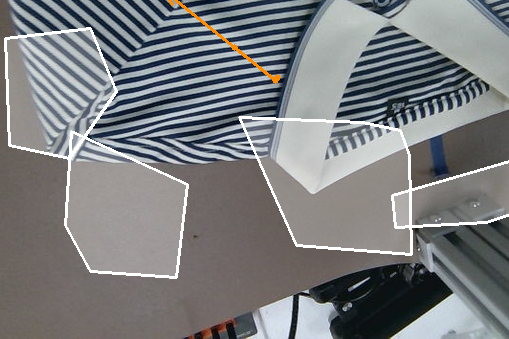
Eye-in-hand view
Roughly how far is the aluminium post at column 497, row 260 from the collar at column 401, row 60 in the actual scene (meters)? 0.144 m.
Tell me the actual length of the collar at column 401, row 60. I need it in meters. 0.158 m.
